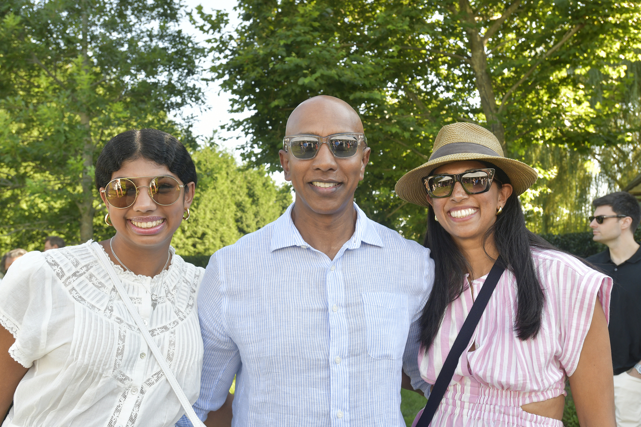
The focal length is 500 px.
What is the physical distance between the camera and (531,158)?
15513 millimetres

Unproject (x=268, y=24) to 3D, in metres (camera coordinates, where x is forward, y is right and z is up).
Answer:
(10.57, -1.10, 3.97)

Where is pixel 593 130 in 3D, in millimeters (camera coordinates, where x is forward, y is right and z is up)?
(10391, 5665, 1728)

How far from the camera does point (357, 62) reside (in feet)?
30.8

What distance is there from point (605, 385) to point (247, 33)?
32.8ft

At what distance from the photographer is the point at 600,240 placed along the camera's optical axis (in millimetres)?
4952

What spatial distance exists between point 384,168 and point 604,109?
4835mm

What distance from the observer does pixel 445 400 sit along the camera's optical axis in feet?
7.74

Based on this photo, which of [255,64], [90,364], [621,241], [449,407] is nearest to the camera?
[90,364]

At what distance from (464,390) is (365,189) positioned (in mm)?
9988

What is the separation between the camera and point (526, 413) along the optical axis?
2.17 metres

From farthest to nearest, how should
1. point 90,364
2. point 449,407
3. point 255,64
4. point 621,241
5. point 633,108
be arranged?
point 633,108
point 255,64
point 621,241
point 449,407
point 90,364

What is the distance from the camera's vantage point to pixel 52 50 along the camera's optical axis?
429 inches

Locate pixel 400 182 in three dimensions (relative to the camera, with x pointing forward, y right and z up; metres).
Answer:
(2.90, 0.46, 0.18)

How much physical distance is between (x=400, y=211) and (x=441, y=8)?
468 cm

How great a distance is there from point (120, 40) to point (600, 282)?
11511 millimetres

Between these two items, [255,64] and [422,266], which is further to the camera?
[255,64]

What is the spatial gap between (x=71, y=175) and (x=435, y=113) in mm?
7415

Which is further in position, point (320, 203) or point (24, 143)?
point (24, 143)

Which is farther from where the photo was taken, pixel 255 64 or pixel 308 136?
pixel 255 64

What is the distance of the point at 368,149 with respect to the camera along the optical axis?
260 cm

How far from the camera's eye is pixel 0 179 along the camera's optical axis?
36.4ft

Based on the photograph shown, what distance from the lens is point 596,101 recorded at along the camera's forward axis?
1348cm
